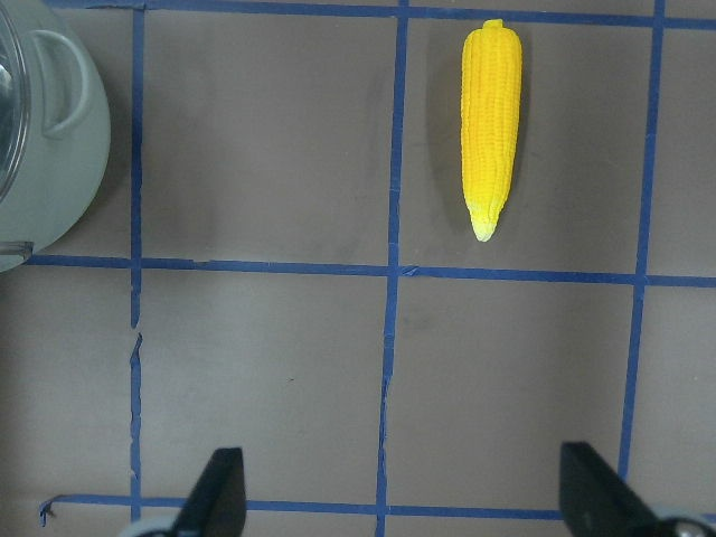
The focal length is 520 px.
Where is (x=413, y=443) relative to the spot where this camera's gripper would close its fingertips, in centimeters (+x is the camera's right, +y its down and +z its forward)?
(4.0, 11.4, 35.0)

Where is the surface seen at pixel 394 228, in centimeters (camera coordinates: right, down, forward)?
(3.2, -3.8, 49.1)

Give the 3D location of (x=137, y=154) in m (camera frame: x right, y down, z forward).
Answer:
(-0.208, -0.106, 0.484)

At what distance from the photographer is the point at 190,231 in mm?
490

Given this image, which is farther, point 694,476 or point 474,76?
point 694,476

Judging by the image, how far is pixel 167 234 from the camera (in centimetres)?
49.0

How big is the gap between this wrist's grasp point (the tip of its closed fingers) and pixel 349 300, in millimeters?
338

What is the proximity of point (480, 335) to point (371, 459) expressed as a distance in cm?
16.2

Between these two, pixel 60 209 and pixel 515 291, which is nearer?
pixel 60 209

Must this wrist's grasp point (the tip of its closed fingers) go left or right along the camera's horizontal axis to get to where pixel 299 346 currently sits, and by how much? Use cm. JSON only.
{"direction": "left", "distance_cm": 7.1}

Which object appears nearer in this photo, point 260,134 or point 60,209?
point 60,209

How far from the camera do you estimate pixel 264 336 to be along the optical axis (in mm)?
500

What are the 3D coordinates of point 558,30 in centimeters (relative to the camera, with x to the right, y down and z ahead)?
(18.1, -21.7, 47.4)

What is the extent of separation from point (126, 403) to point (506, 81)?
45.8 centimetres

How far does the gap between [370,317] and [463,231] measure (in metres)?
0.120

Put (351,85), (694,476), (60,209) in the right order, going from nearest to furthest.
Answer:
1. (60,209)
2. (351,85)
3. (694,476)

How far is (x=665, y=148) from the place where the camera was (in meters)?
0.483

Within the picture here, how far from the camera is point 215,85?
47.8 centimetres

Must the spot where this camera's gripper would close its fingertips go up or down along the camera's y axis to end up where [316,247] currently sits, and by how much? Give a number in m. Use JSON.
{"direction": "up", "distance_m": 0.077}

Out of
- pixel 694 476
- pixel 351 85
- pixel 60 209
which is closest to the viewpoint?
pixel 60 209

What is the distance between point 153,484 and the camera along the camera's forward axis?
0.515 meters

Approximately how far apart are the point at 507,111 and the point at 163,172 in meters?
0.314

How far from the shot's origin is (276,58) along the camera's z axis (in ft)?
1.562

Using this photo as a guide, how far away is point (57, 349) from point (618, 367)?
541 mm

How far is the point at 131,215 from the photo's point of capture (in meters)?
0.488

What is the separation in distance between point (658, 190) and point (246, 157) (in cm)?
38.6

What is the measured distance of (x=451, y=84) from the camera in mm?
479
